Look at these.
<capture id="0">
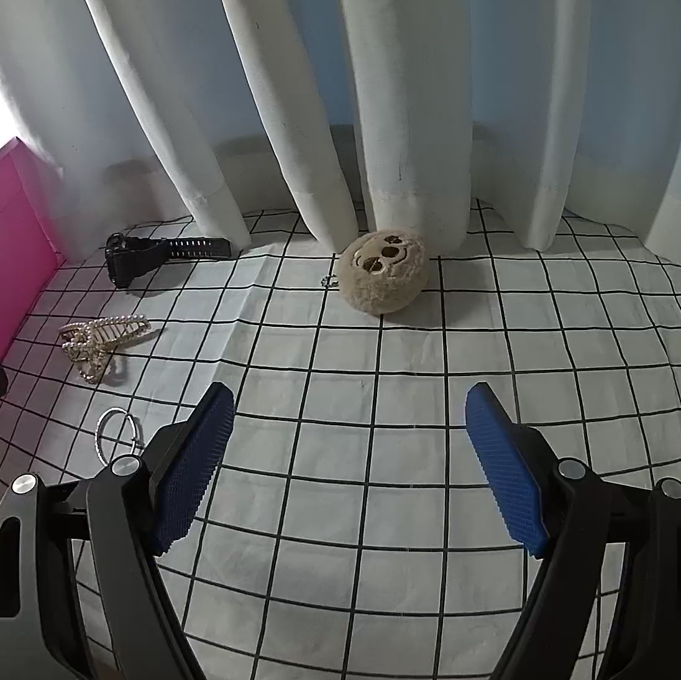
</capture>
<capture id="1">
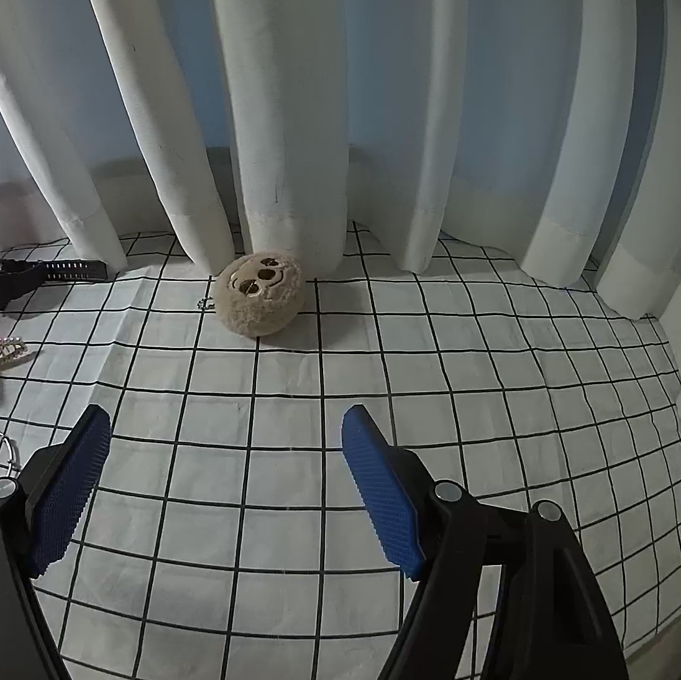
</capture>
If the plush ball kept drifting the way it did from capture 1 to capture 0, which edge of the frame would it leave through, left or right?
right
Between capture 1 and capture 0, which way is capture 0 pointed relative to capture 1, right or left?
left
